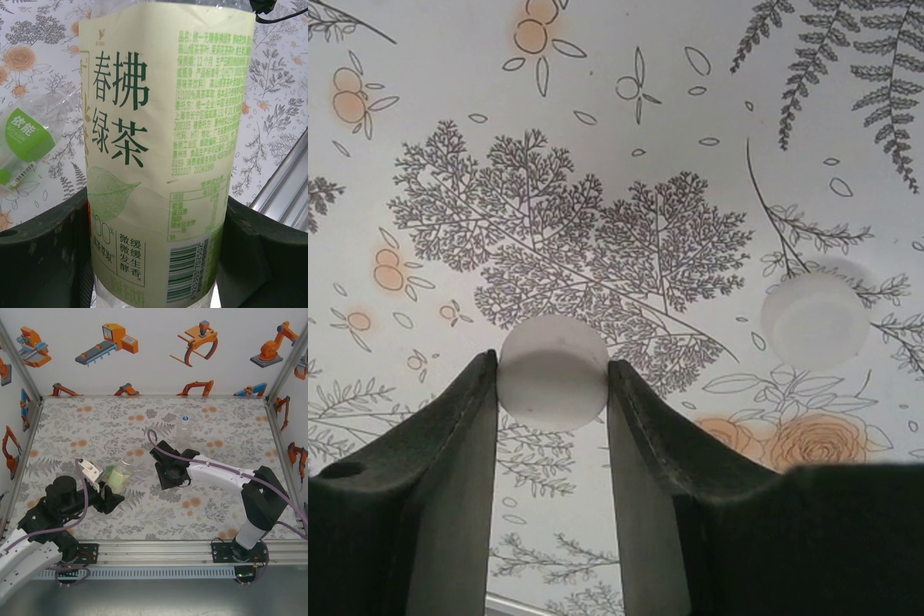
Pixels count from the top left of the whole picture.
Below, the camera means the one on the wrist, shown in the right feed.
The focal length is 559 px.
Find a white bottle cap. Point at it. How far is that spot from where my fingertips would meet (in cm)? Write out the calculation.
Where the fingertips would meet: at (555, 368), depth ≈ 14.9 cm
White bottle cap: at (553, 363), depth ≈ 13.5 cm
Forward = object depth - fingertip depth = 13.5 - 14.9 = -1.4 cm
Right of the fingertips ≈ 0.0 cm
Down from the fingertips ≈ -0.3 cm
Total distance = sqrt(forward^2 + right^2 + down^2) = sqrt((-1.4)^2 + 0.0^2 + (-0.3)^2) = 1.4 cm
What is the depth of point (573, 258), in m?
0.19
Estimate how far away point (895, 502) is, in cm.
3.3
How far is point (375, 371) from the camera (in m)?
0.22
